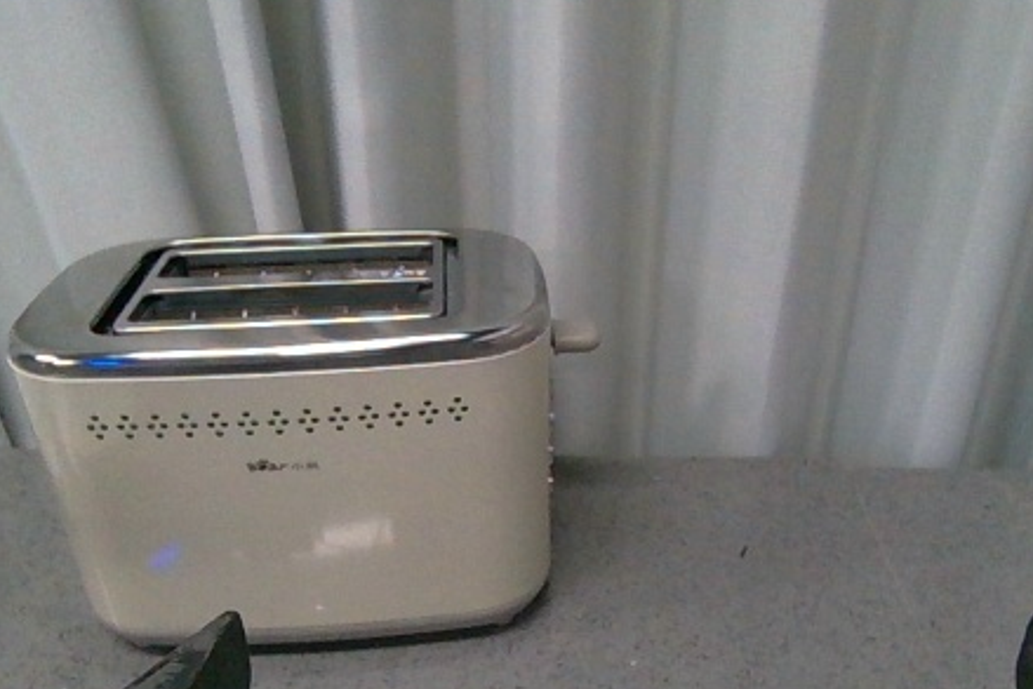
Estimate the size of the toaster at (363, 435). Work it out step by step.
True size: about 24.0 cm
Opposite edges: (39, 446), (549, 430)
Size in the image = sqrt((549 - 39)^2 + (446 - 430)^2) = 510 px
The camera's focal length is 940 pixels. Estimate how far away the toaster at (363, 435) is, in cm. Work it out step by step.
Distance = focal length * true size / size in the image = 940 * 24.0 / 510 = 44.2 cm
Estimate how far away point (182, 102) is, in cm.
58.0
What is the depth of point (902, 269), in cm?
62.6
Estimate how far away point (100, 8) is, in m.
0.53
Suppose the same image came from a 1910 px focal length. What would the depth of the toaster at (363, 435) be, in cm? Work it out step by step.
Distance = focal length * true size / size in the image = 1910 * 24.0 / 510 = 89.9 cm
